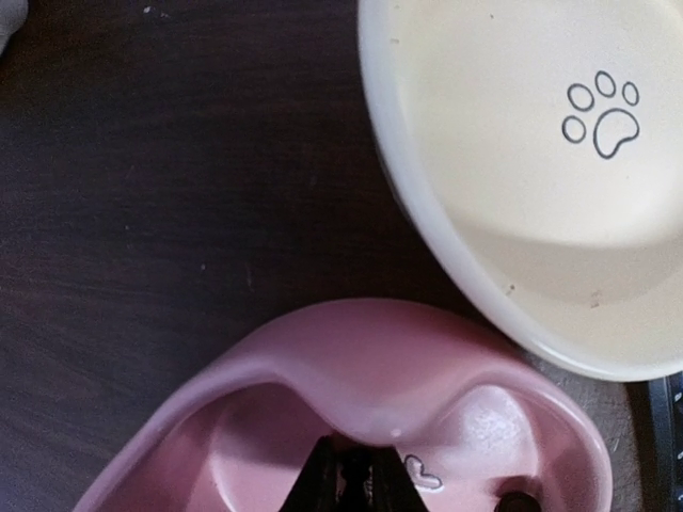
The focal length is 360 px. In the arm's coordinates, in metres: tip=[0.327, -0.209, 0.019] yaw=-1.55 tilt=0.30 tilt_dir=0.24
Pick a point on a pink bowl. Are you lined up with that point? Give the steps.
Pink bowl: at (195, 448)
Spot straight below the gripper: (355, 452)
Error right in the picture: about -0.047 m
Error up in the picture: about -0.002 m
Picture right, in the arm's axes = (cos(yaw), sin(yaw)) = (cos(-1.55), sin(-1.55)) = (0.021, -1.000)
Picture up, in the arm's axes = (-sin(yaw), cos(yaw)) = (1.000, 0.021)
Move = error right * picture right + error up * picture up = -0.047 * (0.021, -1.000) + (-0.002) * (1.000, 0.021) = (-0.003, 0.047) m
New position = tip + move = (0.327, -0.209) + (-0.003, 0.047) = (0.324, -0.162) m
Distance to move = sqrt((-0.003)^2 + 0.047^2) = 0.047 m
Lined up (within 0.02 m)? 0.047 >= 0.02, so no
